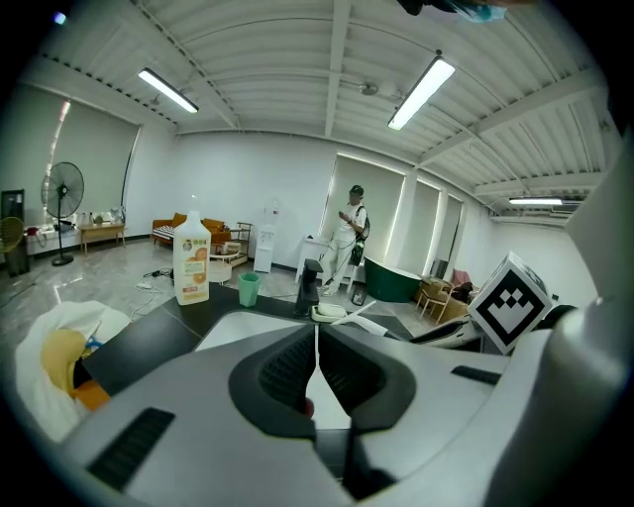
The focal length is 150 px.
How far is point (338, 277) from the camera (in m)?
2.43
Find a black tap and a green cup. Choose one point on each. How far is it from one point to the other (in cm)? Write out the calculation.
Black tap: at (308, 284), depth: about 45.3 cm
Green cup: at (249, 289), depth: about 44.5 cm
Difference in the image plane: about 18.9 cm
Depth difference = 45.3 - 44.5 = 0.8 cm
Distance = sqrt(difference in the image plane^2 + depth difference^2) = sqrt(18.9^2 + 0.8^2) = 18.9 cm
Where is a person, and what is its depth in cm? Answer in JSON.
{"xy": [348, 232], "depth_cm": 227.7}
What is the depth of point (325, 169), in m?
2.93
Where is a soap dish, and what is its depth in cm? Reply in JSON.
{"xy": [325, 317], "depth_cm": 47.7}
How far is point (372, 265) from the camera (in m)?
2.78
